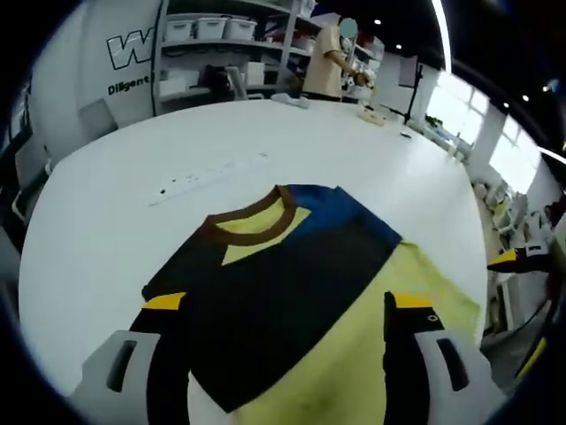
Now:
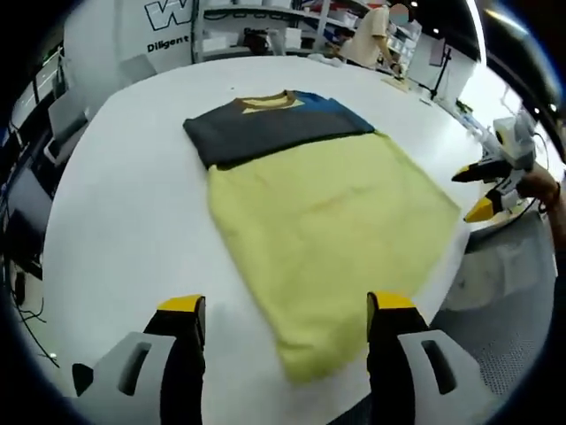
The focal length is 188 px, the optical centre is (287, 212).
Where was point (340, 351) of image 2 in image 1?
out of view
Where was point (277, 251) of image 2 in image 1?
out of view
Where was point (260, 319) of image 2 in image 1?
out of view
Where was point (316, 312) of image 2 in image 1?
out of view
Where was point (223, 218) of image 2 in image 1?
out of view
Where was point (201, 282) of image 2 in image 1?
out of view
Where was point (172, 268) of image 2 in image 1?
out of view
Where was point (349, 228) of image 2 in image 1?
out of view
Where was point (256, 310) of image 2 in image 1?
out of view
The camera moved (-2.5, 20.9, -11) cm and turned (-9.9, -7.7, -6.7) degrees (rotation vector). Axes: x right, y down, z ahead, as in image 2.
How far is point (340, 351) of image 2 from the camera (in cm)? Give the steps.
Same point in image 1: out of view, so can't triangulate
Depth by eye ≈ 12.0 cm
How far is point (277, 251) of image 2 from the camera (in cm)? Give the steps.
Same point in image 1: out of view, so can't triangulate
Depth by eye ≈ 16.5 cm
